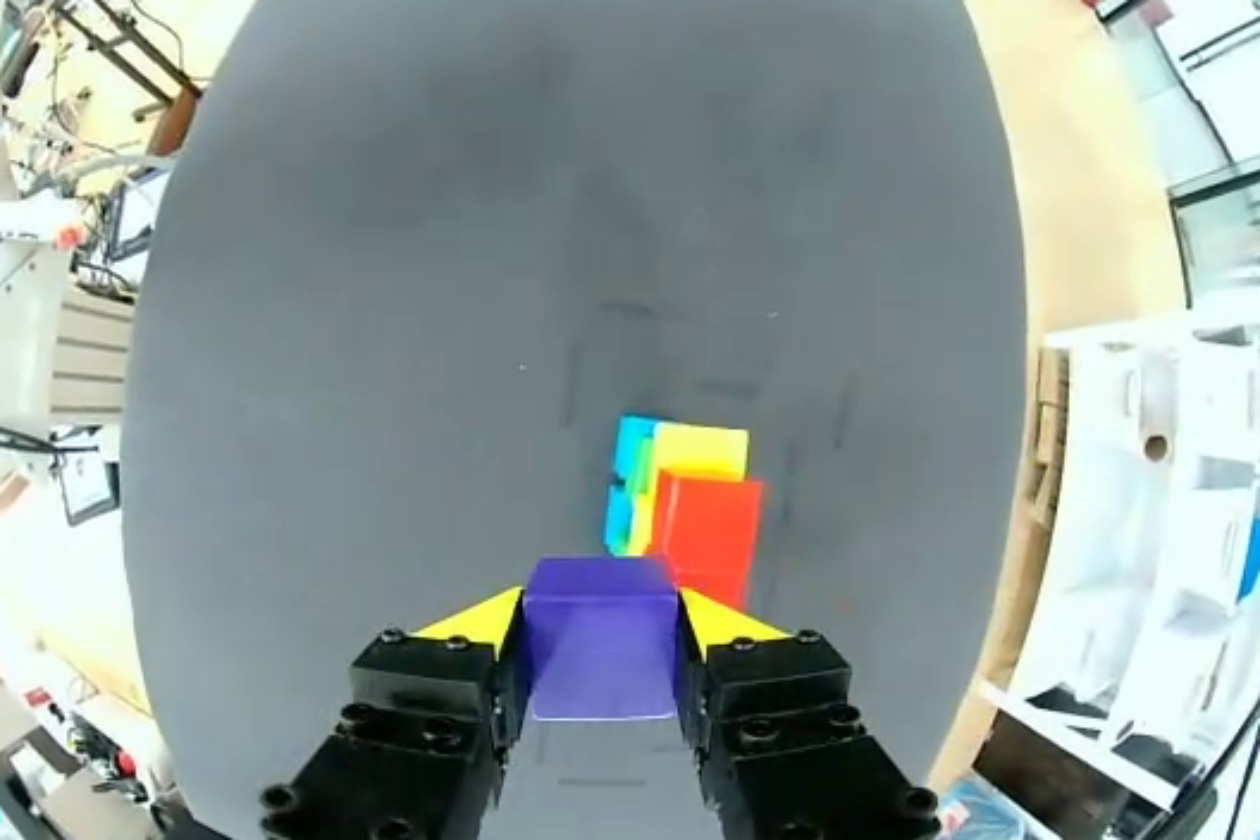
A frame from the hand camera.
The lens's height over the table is 27 centimeters.
